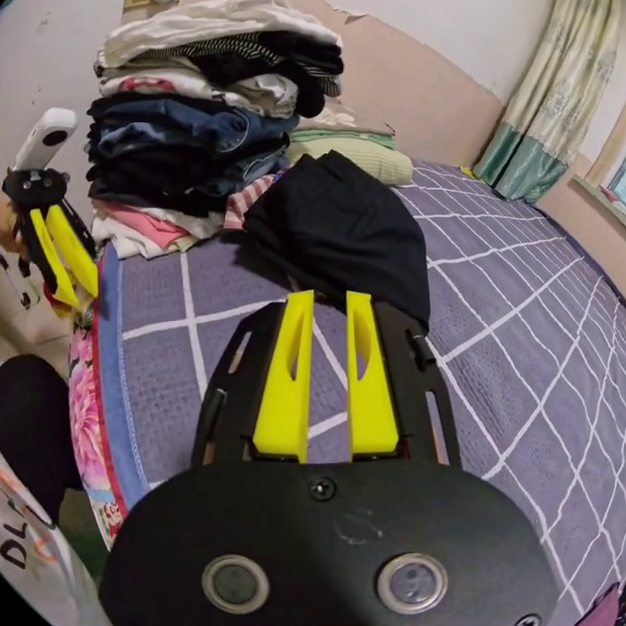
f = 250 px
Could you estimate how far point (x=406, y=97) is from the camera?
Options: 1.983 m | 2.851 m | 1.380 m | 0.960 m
0.960 m
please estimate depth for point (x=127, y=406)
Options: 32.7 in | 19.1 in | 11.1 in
11.1 in
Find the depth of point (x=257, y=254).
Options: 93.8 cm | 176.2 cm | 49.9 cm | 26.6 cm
49.9 cm
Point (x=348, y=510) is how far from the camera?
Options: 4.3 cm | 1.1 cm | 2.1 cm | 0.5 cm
4.3 cm
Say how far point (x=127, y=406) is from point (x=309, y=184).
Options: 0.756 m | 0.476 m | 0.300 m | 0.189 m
0.476 m
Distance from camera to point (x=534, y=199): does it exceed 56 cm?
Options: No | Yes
Yes
